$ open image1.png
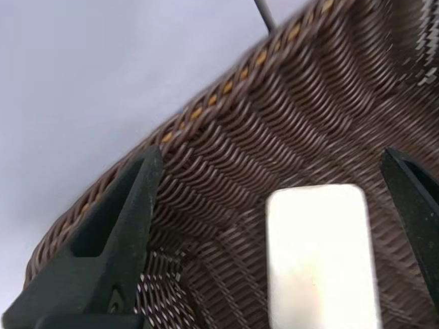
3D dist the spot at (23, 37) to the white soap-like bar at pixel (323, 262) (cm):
17.4
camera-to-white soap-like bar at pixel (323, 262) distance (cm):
17.9
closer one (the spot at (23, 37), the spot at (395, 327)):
spot at (23, 37)
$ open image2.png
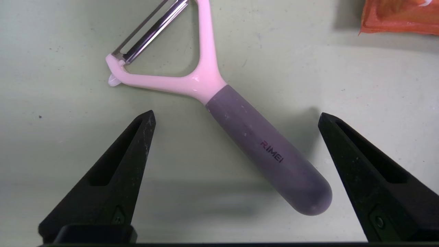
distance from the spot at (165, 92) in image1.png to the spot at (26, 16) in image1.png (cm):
6.3
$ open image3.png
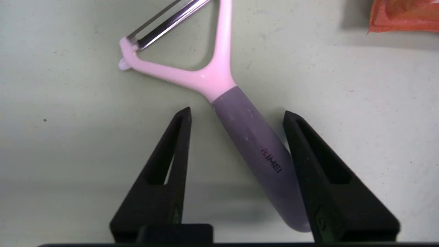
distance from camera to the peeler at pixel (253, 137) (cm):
11.1
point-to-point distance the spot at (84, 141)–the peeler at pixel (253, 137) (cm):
9.7
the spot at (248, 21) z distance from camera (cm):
12.5
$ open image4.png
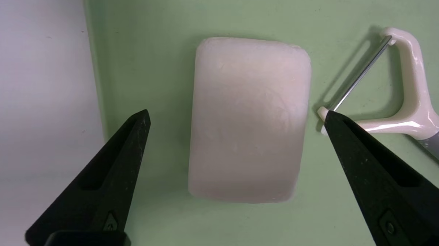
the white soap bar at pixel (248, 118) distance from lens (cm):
12.2
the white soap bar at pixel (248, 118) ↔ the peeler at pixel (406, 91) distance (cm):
10.4
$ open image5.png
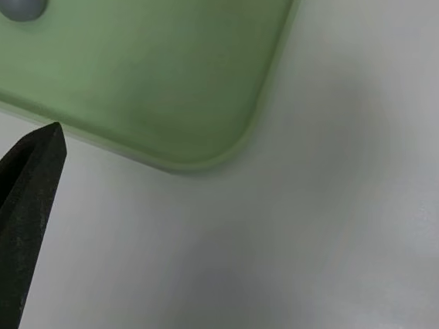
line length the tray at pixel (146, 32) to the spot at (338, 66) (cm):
9.5
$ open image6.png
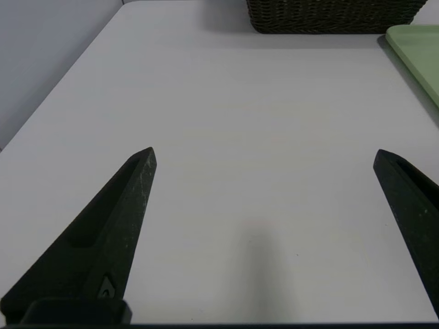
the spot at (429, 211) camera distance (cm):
8.1
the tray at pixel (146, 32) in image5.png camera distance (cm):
24.8
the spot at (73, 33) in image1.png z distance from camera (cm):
13.0
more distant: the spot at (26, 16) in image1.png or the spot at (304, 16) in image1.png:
spot at (304, 16) in image1.png
